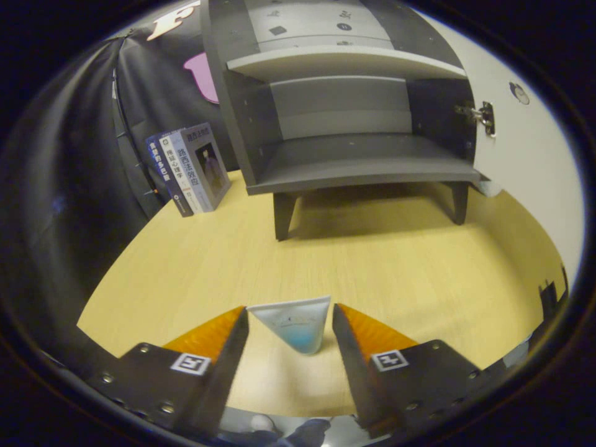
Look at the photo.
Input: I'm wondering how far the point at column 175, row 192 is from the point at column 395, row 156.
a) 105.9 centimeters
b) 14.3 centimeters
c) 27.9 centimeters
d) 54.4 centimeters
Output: d
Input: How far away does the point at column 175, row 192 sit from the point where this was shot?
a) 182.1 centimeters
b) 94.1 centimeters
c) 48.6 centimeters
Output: c
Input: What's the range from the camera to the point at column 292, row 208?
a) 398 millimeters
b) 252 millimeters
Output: a
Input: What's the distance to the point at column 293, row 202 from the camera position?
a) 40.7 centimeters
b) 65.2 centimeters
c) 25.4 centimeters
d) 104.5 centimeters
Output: a
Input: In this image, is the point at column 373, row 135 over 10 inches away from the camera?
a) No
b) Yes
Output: b
